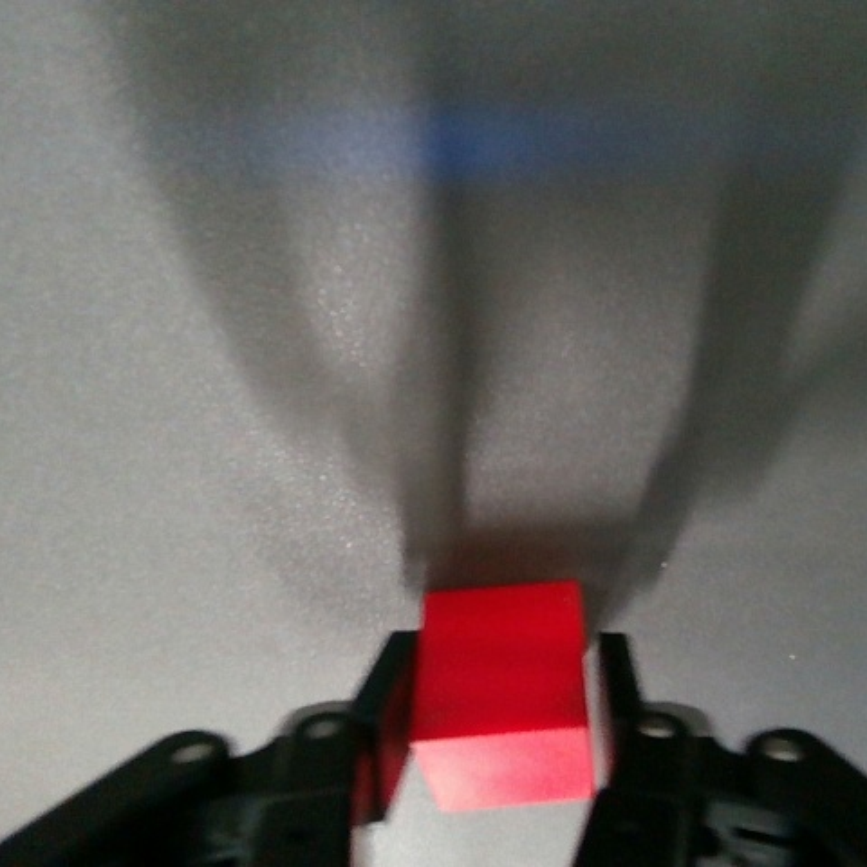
the red cube camera range - 0.137 m.
the red cube width, estimated - 0.033 m.
